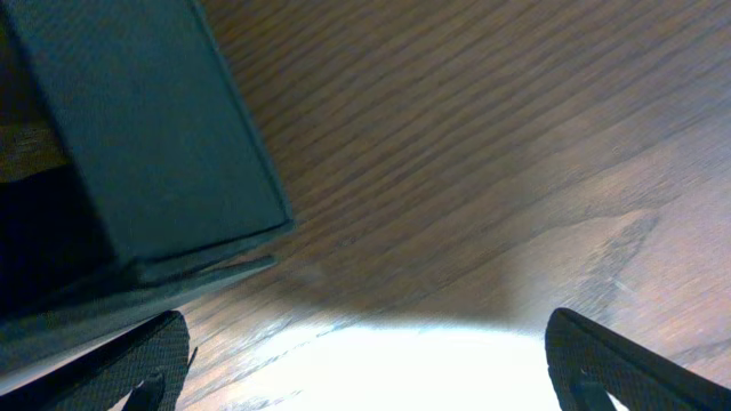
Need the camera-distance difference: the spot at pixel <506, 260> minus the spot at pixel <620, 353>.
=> Approx. 2.2 inches
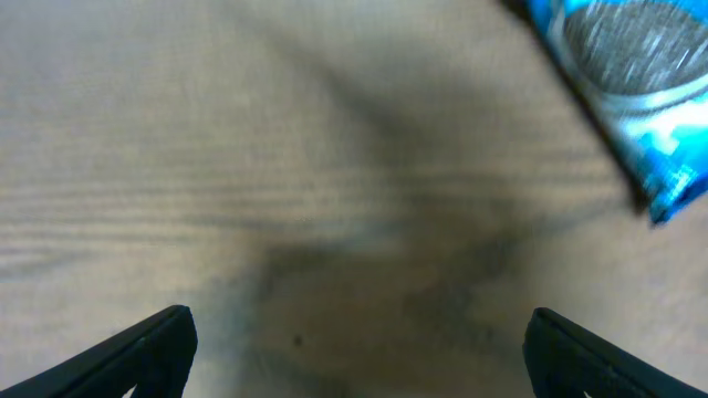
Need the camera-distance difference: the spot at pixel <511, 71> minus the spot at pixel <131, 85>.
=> Approx. -1.2 inches
